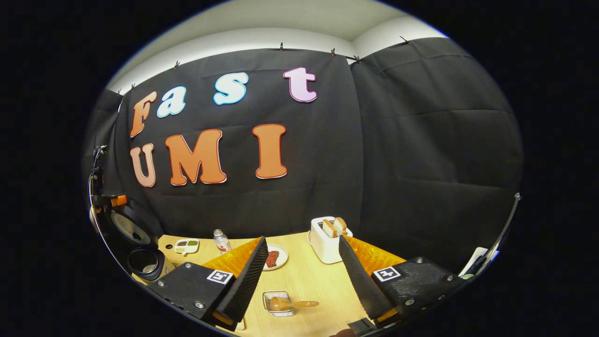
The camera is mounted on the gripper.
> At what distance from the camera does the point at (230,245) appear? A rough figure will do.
21 inches.
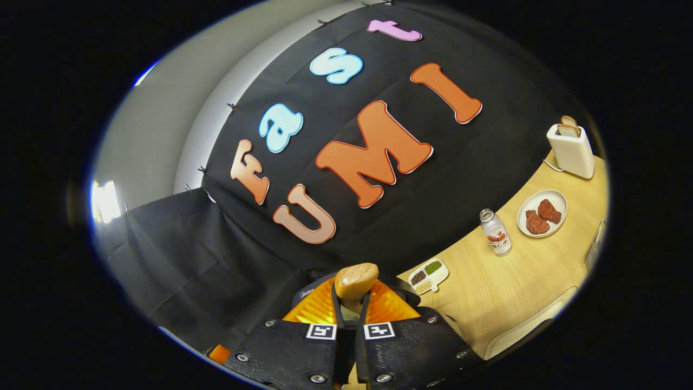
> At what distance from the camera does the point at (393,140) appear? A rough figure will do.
22 inches.
